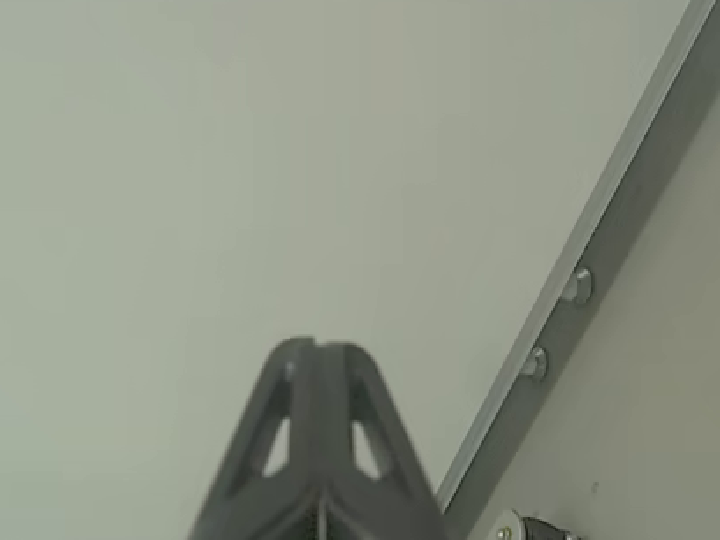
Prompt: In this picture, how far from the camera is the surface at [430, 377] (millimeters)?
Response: It's roughly 800 mm from the lens.

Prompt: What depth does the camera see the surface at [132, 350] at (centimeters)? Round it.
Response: 72 cm or so.

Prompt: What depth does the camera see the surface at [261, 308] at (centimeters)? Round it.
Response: Roughly 72 cm.

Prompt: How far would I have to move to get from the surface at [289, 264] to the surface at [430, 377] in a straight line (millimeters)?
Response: About 184 mm.

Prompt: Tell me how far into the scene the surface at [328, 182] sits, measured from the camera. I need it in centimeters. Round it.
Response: Around 67 cm.

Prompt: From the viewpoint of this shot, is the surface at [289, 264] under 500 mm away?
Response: nope

